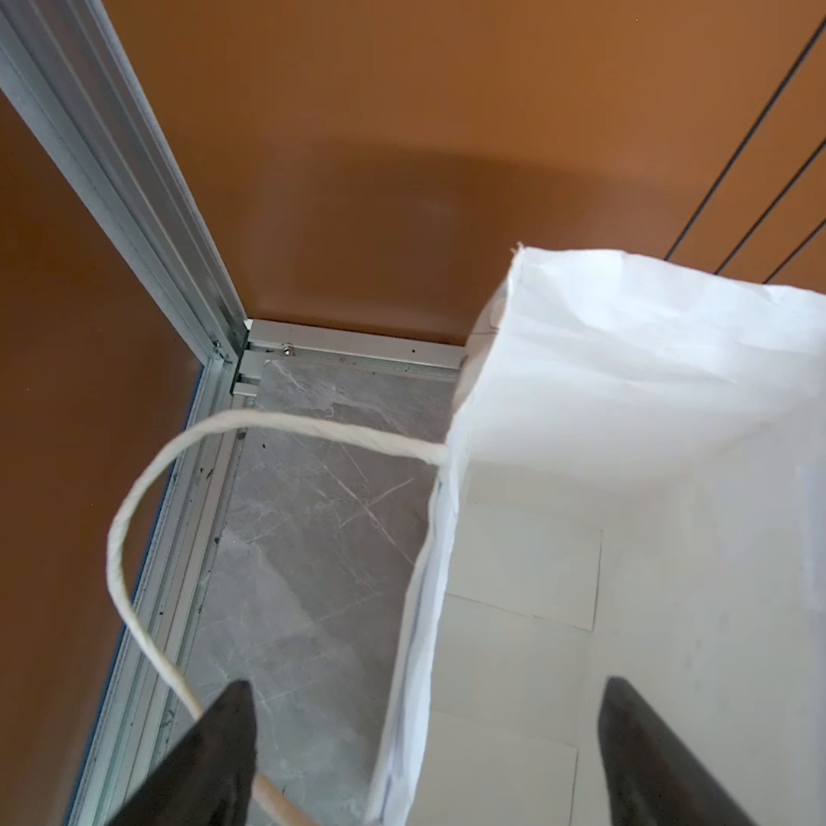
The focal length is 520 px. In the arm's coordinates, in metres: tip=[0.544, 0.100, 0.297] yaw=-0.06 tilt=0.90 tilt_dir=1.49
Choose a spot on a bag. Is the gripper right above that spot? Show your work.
Bag: at (787, 495)
Where the gripper would land: (420, 704)
Gap right in the picture ~ 0.135 m
Gap up in the picture ~ 0.060 m
Picture right, in the arm's axes = (cos(yaw), sin(yaw)) = (cos(-0.06), sin(-0.06)) = (0.998, -0.060)
Picture up, in the arm's axes = (-sin(yaw), cos(yaw)) = (0.060, 0.998)
Move = gap right * picture right + gap up * picture up = 0.135 * (0.998, -0.060) + 0.060 * (0.060, 0.998) = (0.138, 0.052) m
Target = tip + move = (0.544, 0.100) + (0.138, 0.052) = (0.682, 0.152) m
Distance to move = sqrt(0.138**2 + 0.052**2) = 0.147 m
Lined up (within 0.02 m)? 0.147 >= 0.02, so no
